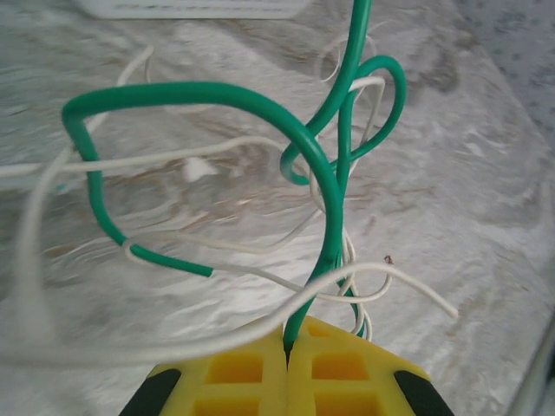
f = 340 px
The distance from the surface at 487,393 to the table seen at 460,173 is 8.8 inches.
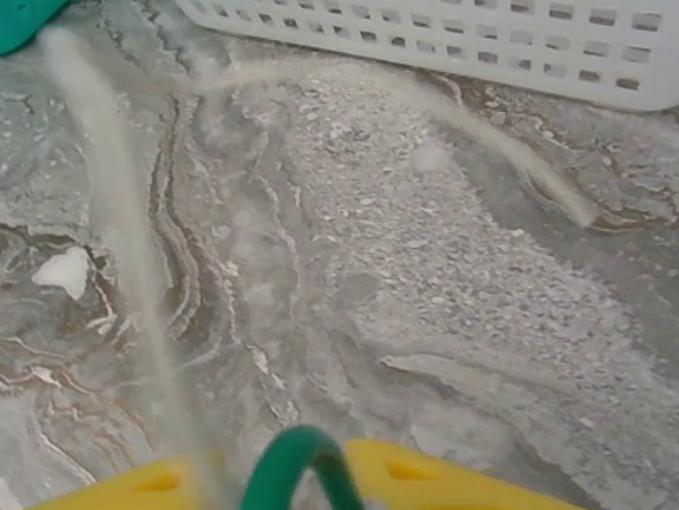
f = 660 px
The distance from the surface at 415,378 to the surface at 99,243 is 4.5 inches.
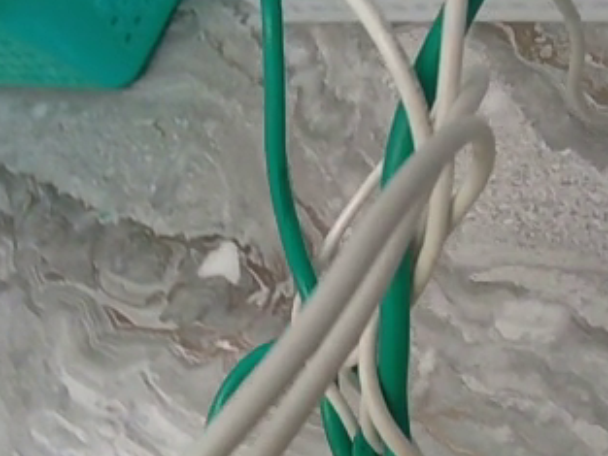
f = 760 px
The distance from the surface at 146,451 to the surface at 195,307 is 2.3 inches.
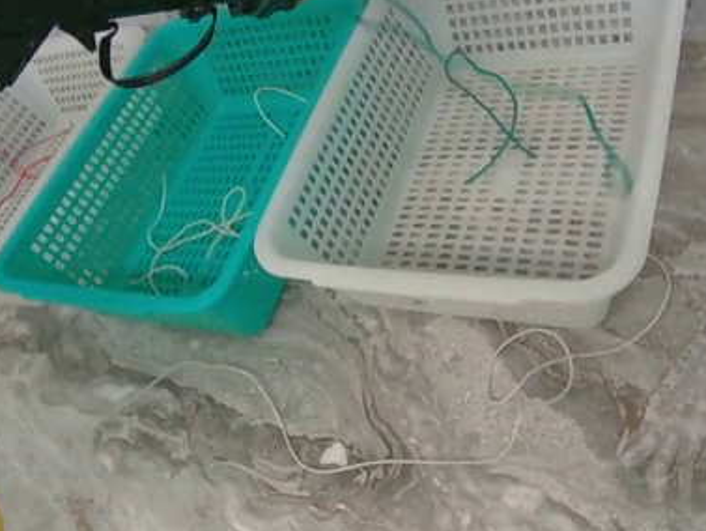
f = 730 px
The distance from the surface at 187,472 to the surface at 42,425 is 6.8 inches.
